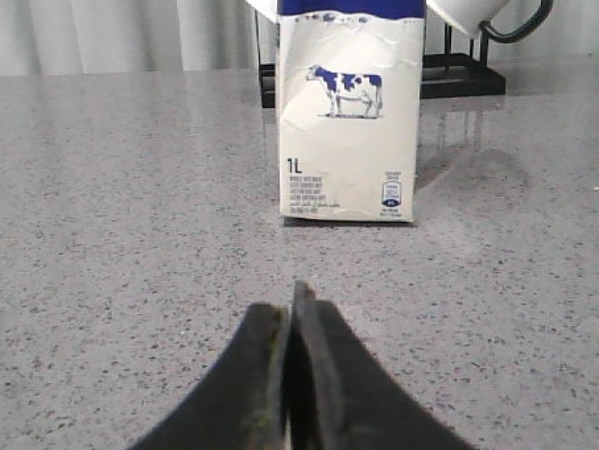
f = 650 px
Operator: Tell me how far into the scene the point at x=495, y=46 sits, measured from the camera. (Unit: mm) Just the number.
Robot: 747
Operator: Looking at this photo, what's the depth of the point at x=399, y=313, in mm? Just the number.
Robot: 279
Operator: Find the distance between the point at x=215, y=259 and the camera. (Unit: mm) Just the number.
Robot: 330
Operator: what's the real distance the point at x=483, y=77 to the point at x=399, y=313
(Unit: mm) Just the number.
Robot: 420
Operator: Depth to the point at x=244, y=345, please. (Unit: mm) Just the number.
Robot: 100
